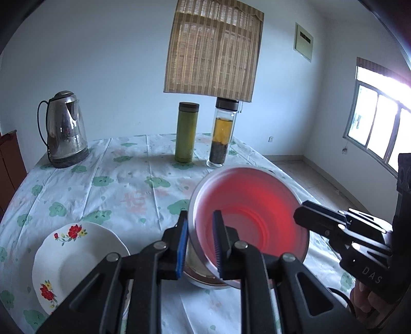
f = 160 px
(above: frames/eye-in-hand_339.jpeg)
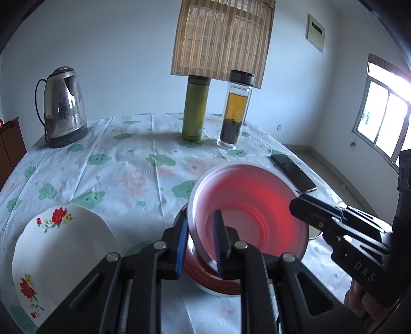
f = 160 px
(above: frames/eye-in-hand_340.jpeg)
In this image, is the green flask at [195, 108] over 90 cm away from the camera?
No
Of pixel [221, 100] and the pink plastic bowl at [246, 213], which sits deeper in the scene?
Pixel [221, 100]
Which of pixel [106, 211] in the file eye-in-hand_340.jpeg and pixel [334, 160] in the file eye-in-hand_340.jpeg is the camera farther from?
Pixel [334, 160] in the file eye-in-hand_340.jpeg
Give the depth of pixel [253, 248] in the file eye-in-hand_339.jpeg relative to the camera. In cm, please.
7.4 cm
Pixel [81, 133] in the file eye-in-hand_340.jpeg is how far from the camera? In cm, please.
38.4 cm
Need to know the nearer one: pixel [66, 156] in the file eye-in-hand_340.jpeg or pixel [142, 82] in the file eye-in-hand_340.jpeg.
Pixel [66, 156] in the file eye-in-hand_340.jpeg
